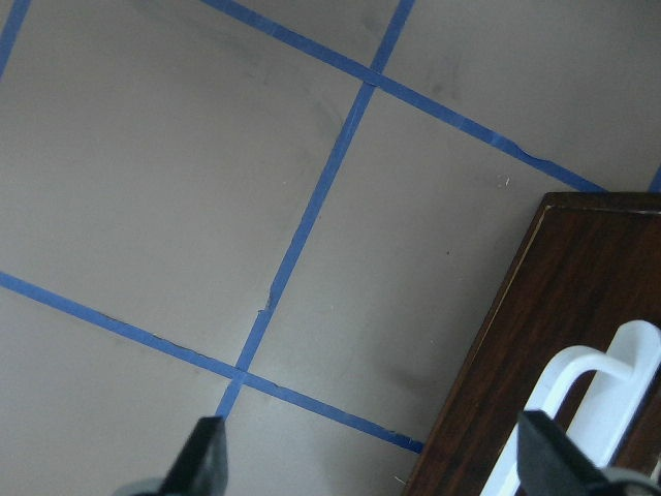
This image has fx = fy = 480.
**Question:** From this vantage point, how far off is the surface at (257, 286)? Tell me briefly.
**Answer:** Roughly 14.1 inches from the viewpoint.

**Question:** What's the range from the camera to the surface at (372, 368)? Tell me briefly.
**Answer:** Looks like 14.7 inches.

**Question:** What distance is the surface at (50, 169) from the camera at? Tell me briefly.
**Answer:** I'd say 13.3 inches.

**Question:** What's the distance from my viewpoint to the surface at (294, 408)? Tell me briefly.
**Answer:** The surface at (294, 408) sits about 14.7 inches away.

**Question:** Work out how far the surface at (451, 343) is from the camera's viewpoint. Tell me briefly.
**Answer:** Its depth is about 14.9 inches.

